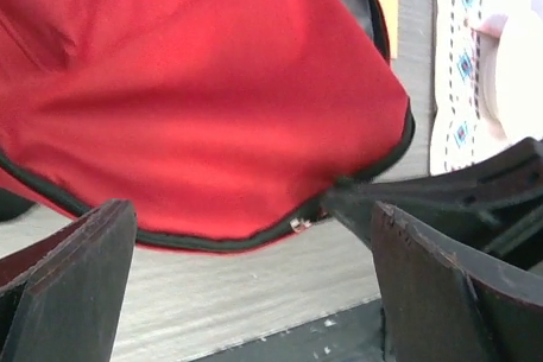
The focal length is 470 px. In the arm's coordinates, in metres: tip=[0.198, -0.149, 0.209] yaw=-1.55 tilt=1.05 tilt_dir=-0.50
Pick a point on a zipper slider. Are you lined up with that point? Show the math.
Zipper slider: pixel (300, 223)
Spot straight below the gripper: (102, 185)
Offset right in the picture ~ 0.112 m
Offset up in the picture ~ -0.029 m
Picture right, in the arm's axes = (cos(yaw), sin(yaw)) = (cos(-1.55), sin(-1.55)) = (0.021, -1.000)
Picture up, in the arm's axes = (-sin(yaw), cos(yaw)) = (1.000, 0.021)
Move = offset right * picture right + offset up * picture up = 0.112 * (0.021, -1.000) + (-0.029) * (1.000, 0.021) = (-0.027, -0.113) m
New position = tip + move = (0.198, -0.149) + (-0.027, -0.113) = (0.171, -0.262) m
Distance to move = sqrt((-0.027)**2 + (-0.113)**2) = 0.116 m
Lined up (within 0.02 m)? 0.116 >= 0.02, so no
